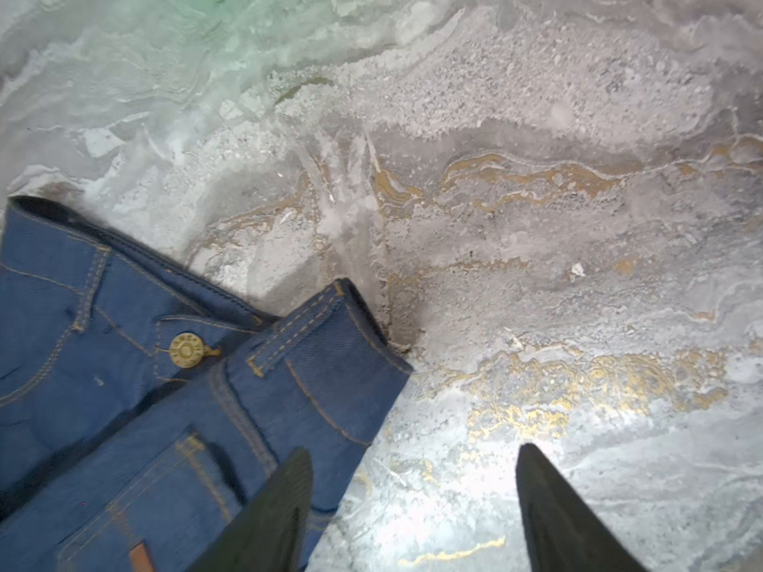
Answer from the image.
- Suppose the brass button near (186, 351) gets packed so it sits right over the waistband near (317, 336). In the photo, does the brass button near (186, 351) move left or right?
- Right
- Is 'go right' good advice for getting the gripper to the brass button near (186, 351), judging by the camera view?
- No
